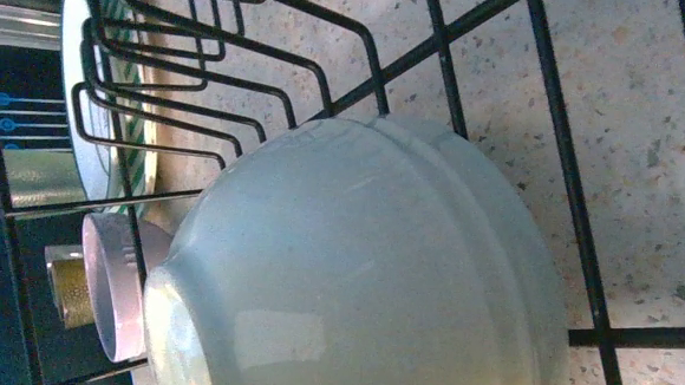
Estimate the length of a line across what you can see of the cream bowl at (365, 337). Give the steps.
Physical size ≈ 9.1 cm
Edges: (147, 321), (565, 321)
Size in the image = 565 - 147 = 418 px
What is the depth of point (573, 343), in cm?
12.3
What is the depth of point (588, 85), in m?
0.113
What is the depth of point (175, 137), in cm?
35.6
